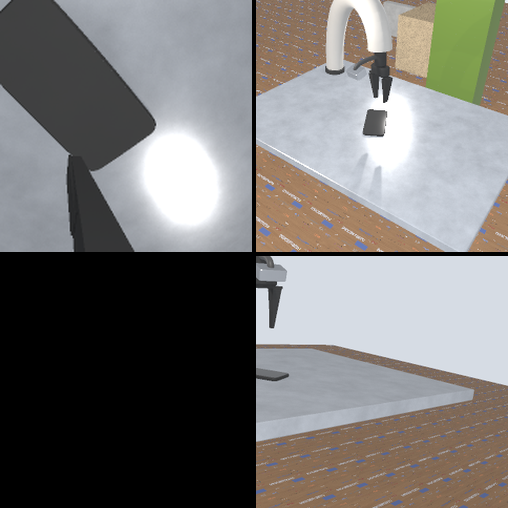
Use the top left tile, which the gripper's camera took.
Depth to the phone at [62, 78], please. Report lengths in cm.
Around 20.8 cm
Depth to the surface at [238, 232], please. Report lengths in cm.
Around 36.3 cm
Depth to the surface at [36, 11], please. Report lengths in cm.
Around 18.0 cm
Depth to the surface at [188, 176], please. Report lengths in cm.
Around 29.0 cm
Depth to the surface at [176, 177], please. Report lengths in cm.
Around 28.7 cm
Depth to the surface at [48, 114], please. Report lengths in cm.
Around 22.1 cm
